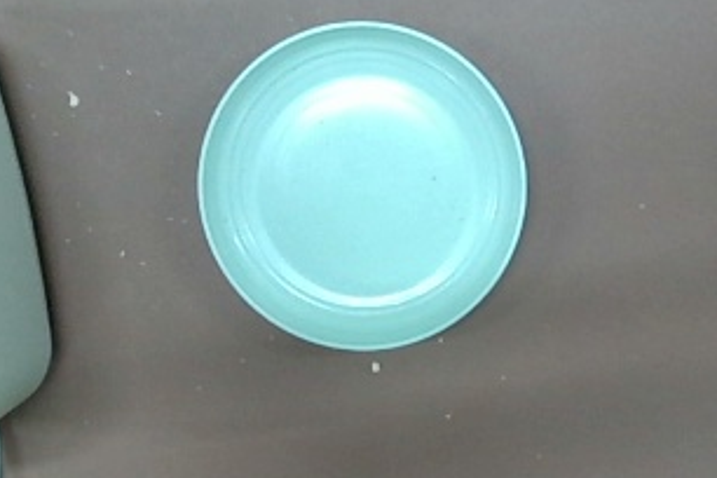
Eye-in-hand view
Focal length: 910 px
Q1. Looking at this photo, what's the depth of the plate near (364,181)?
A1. 0.563 meters

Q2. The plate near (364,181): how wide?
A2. 0.197 meters

